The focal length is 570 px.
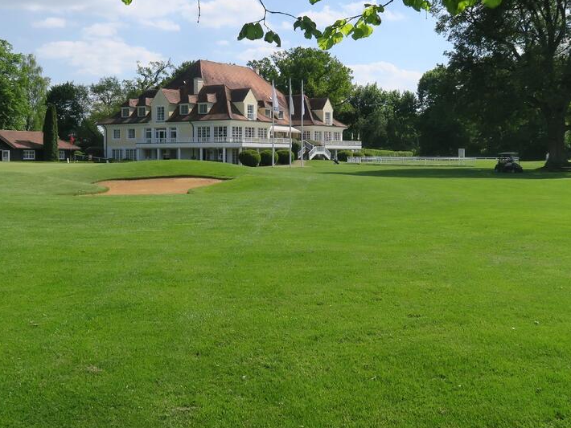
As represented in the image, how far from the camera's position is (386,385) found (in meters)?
4.86

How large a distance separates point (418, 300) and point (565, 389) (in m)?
2.47

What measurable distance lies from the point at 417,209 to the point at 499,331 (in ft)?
39.7

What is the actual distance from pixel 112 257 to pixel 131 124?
6597cm

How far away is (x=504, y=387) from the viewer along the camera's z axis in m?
4.86

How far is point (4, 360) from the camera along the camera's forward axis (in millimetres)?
5062

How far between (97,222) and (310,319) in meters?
9.26

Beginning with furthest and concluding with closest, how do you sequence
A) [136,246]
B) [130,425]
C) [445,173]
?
[445,173], [136,246], [130,425]

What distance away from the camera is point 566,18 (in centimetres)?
4625

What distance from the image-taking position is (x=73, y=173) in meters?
31.9

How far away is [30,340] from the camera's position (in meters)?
5.53

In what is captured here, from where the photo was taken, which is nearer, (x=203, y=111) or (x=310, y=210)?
(x=310, y=210)

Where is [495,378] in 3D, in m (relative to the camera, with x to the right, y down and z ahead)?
(1.73, 1.36, 5.00)

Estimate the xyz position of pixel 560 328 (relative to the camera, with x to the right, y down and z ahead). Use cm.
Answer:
(285, 118, 628)

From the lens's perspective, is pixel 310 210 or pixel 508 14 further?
pixel 508 14

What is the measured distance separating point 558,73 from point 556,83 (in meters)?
0.83

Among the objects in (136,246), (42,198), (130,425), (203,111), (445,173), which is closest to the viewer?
(130,425)

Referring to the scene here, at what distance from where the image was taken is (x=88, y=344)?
216 inches

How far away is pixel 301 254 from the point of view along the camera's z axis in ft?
33.3

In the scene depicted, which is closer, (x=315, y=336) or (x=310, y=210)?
(x=315, y=336)

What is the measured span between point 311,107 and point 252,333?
75341 millimetres

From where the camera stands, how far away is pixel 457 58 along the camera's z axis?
4799 cm

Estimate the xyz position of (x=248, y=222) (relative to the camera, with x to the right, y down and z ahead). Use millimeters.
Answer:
(-983, 213, 14630)
